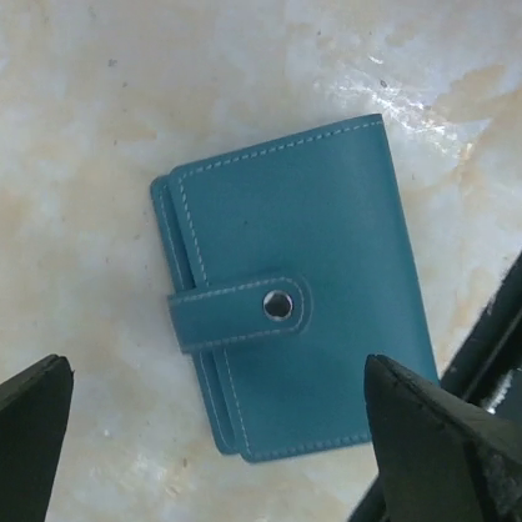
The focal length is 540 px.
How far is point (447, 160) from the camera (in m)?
0.182
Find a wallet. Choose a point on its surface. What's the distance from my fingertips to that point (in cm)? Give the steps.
Where the fingertips would meet: at (216, 370), depth ≈ 14.9 cm
Wallet: at (294, 300), depth ≈ 17.3 cm
Ahead = object depth - fingertip depth = 17.3 - 14.9 = 2.4 cm
Right of the fingertips ≈ 2.5 cm
Down from the fingertips ≈ -1.9 cm
Straight-line distance = sqrt(ahead^2 + right^2 + down^2) = sqrt(2.4^2 + 2.5^2 + (-1.9)^2) = 4.0 cm
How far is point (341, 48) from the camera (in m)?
0.181
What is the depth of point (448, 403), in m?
0.107
